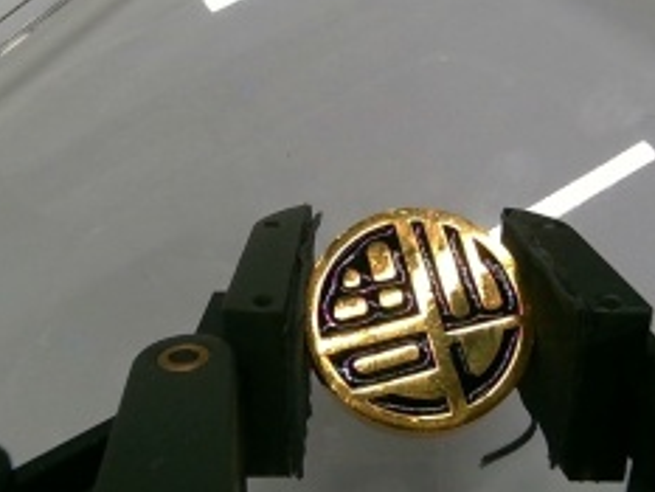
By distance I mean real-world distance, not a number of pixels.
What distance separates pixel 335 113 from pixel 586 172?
0.07 m

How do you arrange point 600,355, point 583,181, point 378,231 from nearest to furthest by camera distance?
point 600,355
point 378,231
point 583,181

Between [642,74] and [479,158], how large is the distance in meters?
0.05

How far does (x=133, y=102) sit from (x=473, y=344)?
0.12 m

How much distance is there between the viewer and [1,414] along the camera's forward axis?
13.8 centimetres

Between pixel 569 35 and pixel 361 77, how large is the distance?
0.06 m

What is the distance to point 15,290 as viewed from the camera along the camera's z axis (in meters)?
0.15

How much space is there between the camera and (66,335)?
0.471ft

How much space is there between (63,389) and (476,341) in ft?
0.32

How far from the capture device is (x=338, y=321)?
90 millimetres

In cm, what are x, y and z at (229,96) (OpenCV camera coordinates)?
(-2.6, -4.0, 16.5)

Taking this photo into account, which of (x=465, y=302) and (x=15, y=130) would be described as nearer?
(x=465, y=302)

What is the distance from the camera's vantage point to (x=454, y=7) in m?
0.17

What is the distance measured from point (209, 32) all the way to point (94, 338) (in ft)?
0.30

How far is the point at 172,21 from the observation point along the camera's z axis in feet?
0.58

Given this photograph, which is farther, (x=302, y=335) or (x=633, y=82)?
(x=633, y=82)

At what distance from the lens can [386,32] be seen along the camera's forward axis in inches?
6.60

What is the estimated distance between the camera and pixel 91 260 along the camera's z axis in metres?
0.15

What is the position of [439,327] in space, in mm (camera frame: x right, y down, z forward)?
(16, 12, 87)

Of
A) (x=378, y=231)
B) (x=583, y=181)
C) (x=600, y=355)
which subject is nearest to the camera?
(x=600, y=355)

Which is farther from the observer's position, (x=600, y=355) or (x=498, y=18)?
(x=498, y=18)

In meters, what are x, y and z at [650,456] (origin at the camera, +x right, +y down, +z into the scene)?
(0.038, 0.025, 0.070)

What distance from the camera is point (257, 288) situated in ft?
0.26
